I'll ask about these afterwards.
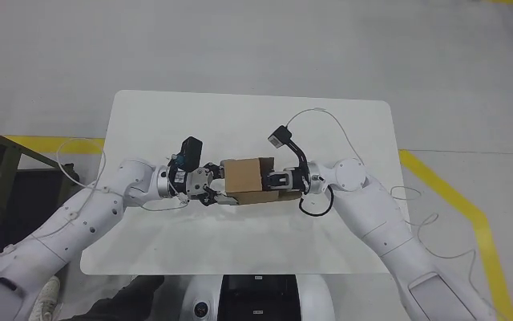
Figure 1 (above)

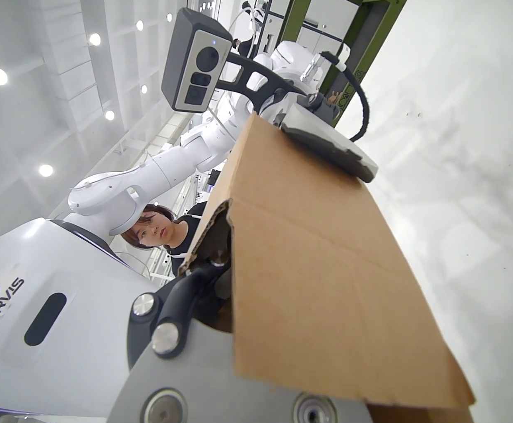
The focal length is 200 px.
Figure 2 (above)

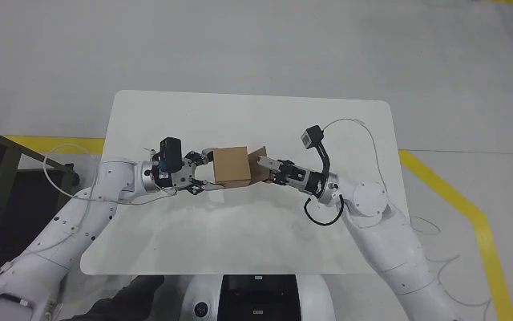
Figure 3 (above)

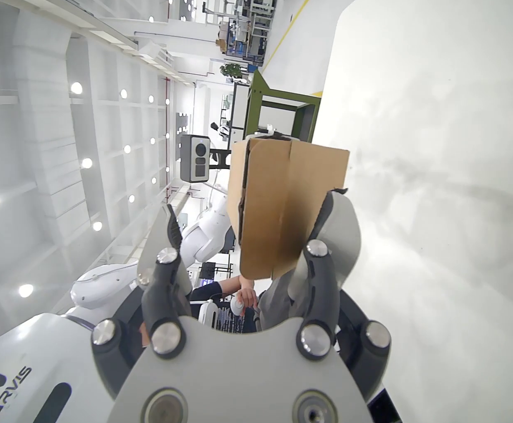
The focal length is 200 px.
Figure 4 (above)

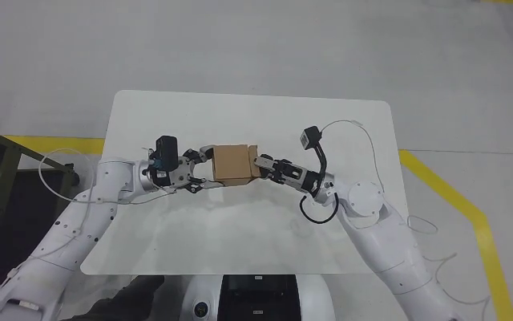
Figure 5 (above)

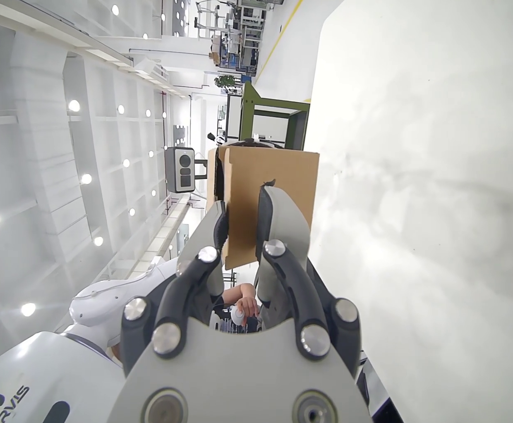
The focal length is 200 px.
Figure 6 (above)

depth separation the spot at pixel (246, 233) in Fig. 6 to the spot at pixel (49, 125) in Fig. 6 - 109.5 inches
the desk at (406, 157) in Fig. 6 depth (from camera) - 9.5 inches
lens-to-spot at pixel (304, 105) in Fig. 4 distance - 37.0 inches
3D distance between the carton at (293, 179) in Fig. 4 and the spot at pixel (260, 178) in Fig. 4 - 0.9 inches
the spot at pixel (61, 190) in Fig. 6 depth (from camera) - 127.3 inches
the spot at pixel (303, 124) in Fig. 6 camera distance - 38.9 inches
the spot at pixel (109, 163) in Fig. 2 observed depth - 161.5 inches
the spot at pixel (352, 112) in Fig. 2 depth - 16.6 inches
